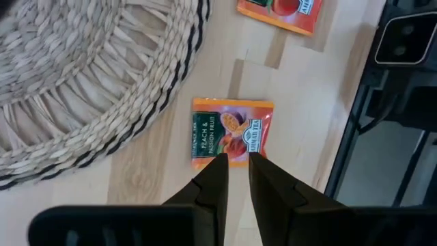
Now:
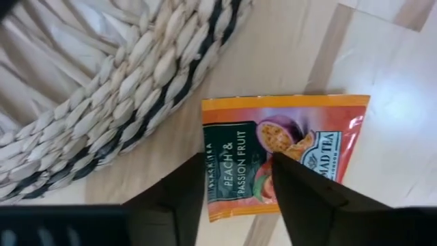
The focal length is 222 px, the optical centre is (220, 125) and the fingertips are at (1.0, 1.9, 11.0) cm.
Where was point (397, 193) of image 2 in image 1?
[292, 152]
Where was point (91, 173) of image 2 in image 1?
[117, 150]
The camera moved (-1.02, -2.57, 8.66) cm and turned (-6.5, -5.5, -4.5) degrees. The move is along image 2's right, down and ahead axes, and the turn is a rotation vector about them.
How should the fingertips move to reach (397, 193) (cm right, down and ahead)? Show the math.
In image 1: (292, 152)
Lens distortion: small
With the camera's turn undone = (292, 152) rotated by (6.5, 5.5, 4.5) degrees = (314, 134)
Shift in x = 314 - 397 = -83 px
Pixels from centre = 314 - 220 = 94 px
Depth = (focal length * move right - pixels from centre * move ahead) / shift = (222 * (-1.02) - 94 * 8.66) / (-83) = (-226.44 - 814.04) / (-83) = -1040.48 / (-83) = 12.5 cm
Right of the camera ~ 10.2 cm
Down from the camera ~ 3.9 cm
From the fingertips = (right, down, depth) - fingertips = (10.2, 3.9, 12.5) - (1.0, 1.9, 11.0) = (9.2, 2.0, 1.5) cm
Is that point where the fingertips would close? no
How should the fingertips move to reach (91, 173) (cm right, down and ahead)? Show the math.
In image 1: (117, 150)
Lens distortion: small
With the camera's turn undone = (117, 150) rotated by (6.5, 5.5, 4.5) degrees = (142, 117)
Shift in y = 117 - 173 = -56 px
Pixels from centre = 117 - 125 = -8 px
Depth = (focal length * move down - pixels from centre * move ahead) / shift = (222 * (-2.57) - (-8) * 8.66) / (-56) = (-570.54 - (-69.28)) / (-56) = -501.26 / (-56) = 9.0 cm
Right of the camera = (x - centre x) * depth / focal length = (91 - 220) * 9.0 / 222 = -5.2 cm
Down from the camera = (y - centre y) * depth / focal length = (173 - 125) * 9.0 / 222 = 1.9 cm
From the fingertips = (right, down, depth) - fingertips = (-5.2, 1.9, 9.0) - (1.0, 1.9, 11.0) = (-6.2, 0.0, -2.0) cm
Is that point where the fingertips would close? no
